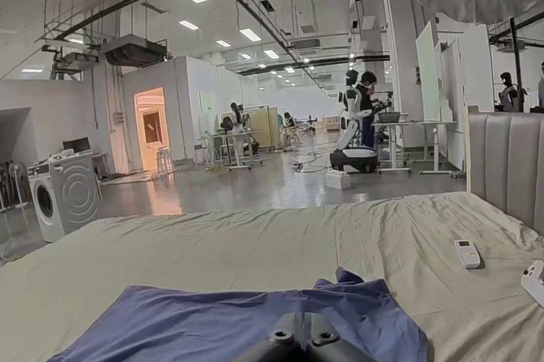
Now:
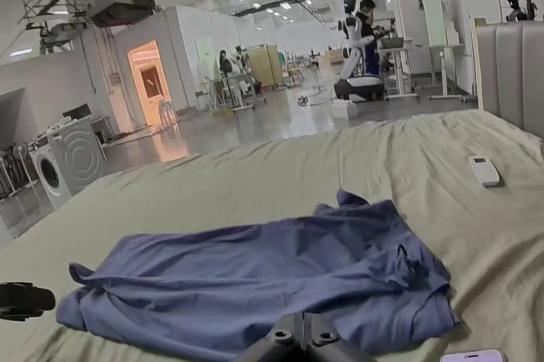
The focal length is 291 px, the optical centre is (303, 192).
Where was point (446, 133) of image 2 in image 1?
[435, 216]
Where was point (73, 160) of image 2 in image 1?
[70, 194]
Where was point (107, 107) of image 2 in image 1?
[107, 145]
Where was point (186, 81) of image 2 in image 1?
[186, 132]
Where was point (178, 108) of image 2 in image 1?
[176, 158]
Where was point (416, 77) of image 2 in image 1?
[409, 151]
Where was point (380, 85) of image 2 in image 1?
[374, 157]
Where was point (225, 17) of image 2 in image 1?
[230, 74]
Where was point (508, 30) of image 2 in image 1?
[498, 120]
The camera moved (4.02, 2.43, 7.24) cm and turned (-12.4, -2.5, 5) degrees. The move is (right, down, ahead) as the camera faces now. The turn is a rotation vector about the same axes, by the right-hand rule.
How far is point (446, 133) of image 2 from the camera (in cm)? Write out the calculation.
In image 1: (435, 216)
Lens distortion: too large to triangulate
Estimated depth ≈ 84.8 cm
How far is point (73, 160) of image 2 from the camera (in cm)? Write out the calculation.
In image 1: (70, 194)
Lens distortion: too large to triangulate
Estimated depth ≈ 223.1 cm
